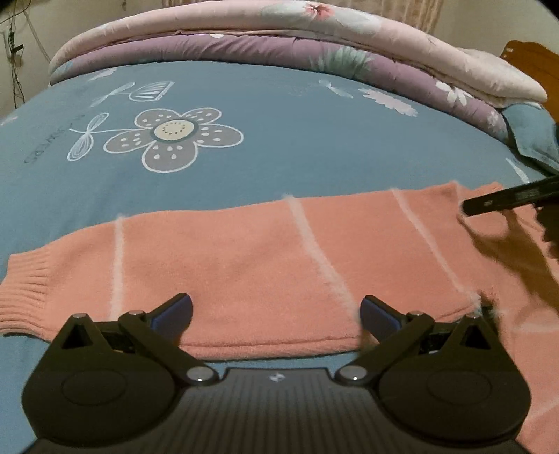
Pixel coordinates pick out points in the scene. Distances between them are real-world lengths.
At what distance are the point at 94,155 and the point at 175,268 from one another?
8.13 inches

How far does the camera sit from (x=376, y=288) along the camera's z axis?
0.536 ft

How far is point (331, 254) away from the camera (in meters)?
0.178

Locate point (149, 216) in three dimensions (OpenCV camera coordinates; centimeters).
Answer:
(-9.4, -1.3, 17.5)

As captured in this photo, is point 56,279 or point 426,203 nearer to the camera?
point 56,279

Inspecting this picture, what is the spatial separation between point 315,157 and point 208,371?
0.254 m

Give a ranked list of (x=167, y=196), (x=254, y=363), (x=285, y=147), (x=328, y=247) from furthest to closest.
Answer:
(x=285, y=147) → (x=167, y=196) → (x=328, y=247) → (x=254, y=363)

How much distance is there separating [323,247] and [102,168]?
0.234 meters

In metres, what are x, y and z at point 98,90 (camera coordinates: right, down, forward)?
(-0.394, -0.318, 0.405)

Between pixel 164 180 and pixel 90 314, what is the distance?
13.8 centimetres

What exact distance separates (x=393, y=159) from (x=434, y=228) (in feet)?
0.424

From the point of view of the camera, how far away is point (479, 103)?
55.2cm

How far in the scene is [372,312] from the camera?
0.403 ft

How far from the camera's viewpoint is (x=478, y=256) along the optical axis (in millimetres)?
201

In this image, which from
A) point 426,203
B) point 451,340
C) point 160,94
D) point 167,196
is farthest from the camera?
point 160,94

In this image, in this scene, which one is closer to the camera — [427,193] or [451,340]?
[451,340]

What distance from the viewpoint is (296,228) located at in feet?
0.617

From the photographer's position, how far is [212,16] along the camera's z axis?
50.9 centimetres

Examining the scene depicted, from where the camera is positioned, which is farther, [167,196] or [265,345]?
[167,196]

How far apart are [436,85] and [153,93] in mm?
730

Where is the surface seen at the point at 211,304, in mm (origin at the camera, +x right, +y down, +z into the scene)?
(-37, 40, 142)

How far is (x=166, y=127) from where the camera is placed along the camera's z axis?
0.288 m

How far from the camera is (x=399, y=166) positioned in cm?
29.5
